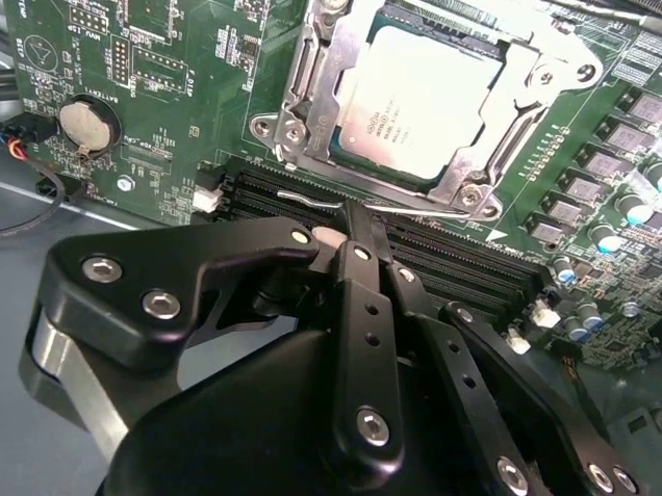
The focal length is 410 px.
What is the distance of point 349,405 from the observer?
6.6 cm

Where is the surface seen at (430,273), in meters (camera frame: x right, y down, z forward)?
(0.045, 0.012, 0.186)

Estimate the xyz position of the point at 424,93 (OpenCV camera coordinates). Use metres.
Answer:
(0.030, -0.050, 0.133)

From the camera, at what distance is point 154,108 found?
0.16 meters

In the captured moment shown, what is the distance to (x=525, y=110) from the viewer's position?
135mm

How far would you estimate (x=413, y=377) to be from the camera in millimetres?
90

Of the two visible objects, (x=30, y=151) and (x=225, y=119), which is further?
(x=30, y=151)

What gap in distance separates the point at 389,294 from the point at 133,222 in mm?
133

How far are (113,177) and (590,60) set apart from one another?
186 mm

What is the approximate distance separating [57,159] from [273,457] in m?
0.18

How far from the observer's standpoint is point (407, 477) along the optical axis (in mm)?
67

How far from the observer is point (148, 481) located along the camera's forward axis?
5.1 cm

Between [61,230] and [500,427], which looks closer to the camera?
[500,427]

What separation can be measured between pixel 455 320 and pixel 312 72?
0.09 metres

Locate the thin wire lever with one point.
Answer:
[309,201]

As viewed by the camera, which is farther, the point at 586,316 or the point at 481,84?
the point at 586,316

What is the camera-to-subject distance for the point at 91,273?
0.07m

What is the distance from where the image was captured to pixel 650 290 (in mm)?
179

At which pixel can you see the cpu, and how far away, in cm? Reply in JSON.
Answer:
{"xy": [418, 98], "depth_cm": 13.4}
